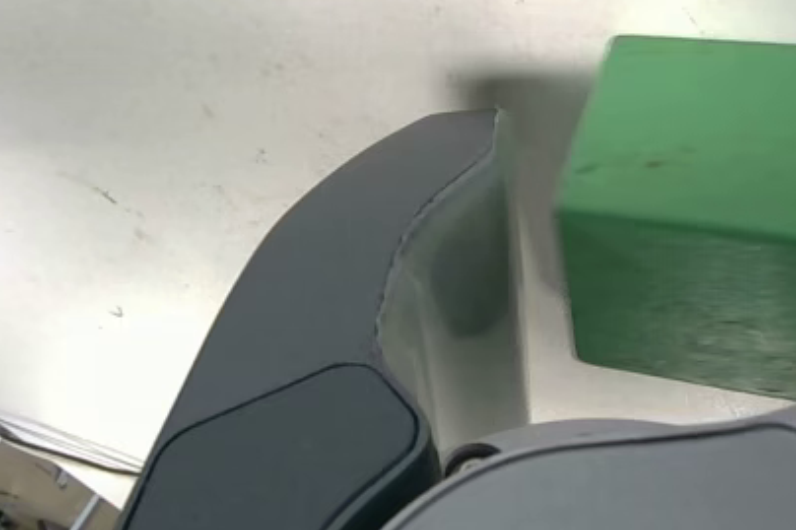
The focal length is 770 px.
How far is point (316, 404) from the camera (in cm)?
7.2
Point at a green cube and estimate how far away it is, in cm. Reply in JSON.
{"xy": [726, 209], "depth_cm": 9.5}
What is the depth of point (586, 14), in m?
0.127
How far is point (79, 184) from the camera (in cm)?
21.5
